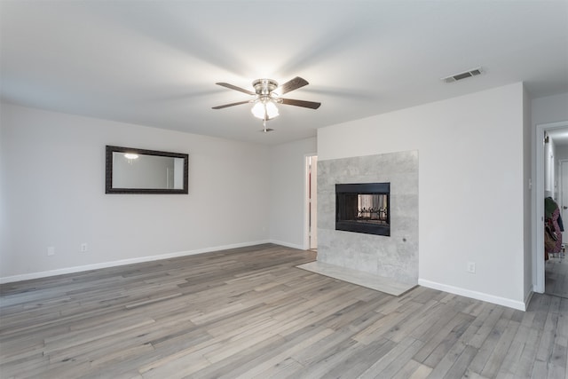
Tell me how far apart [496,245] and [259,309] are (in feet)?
9.03

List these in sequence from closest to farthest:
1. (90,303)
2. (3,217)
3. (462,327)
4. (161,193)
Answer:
(462,327), (90,303), (3,217), (161,193)

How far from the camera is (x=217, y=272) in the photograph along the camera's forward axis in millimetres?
4262

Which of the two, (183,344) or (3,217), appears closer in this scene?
(183,344)

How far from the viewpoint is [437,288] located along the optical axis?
3.52 meters

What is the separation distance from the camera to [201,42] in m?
2.16

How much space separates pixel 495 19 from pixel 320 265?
3844 millimetres

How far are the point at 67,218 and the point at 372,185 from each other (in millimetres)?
4762

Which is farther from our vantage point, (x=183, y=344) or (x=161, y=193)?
(x=161, y=193)

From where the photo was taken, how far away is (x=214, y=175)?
19.4ft

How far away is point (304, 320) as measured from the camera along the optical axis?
2.68 m

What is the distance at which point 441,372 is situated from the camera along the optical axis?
6.28 feet

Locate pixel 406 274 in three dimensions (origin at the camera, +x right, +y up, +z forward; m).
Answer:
(1.72, -1.19, 3.80)

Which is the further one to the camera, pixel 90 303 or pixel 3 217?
pixel 3 217

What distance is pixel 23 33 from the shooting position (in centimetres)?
204

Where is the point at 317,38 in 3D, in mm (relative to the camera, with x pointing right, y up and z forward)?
(256, 1161, 2094)

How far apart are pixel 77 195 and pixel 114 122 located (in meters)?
1.33

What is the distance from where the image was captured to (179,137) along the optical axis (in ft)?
17.7

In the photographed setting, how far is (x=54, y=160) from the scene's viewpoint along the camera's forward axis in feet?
13.6

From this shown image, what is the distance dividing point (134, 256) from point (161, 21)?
419cm

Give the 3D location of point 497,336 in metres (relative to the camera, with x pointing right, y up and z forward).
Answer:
(1.87, -1.29, 2.38)

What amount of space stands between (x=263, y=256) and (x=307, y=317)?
2.71 metres

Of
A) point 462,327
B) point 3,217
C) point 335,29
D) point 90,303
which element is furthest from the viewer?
point 3,217
